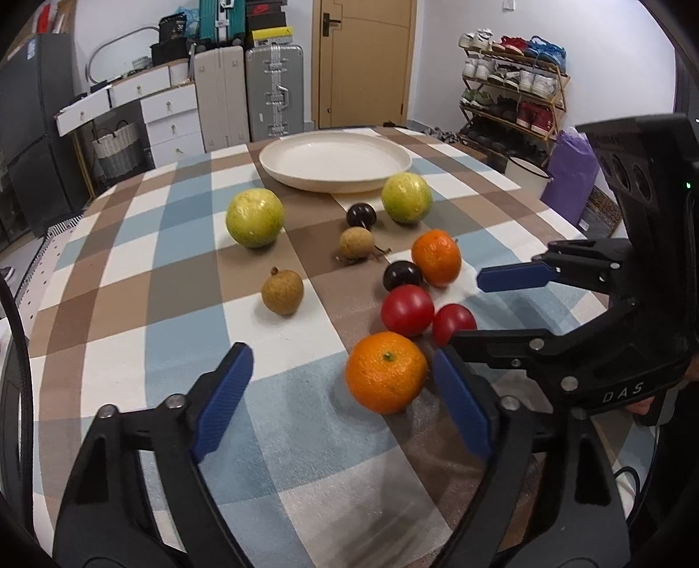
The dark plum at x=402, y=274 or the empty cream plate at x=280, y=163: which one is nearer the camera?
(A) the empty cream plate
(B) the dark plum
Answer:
(B) the dark plum
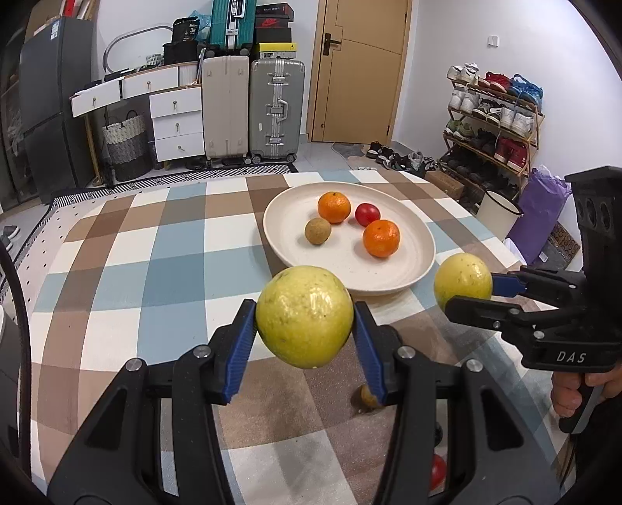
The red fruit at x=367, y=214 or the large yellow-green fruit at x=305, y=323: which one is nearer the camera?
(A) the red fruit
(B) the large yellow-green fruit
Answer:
(B) the large yellow-green fruit
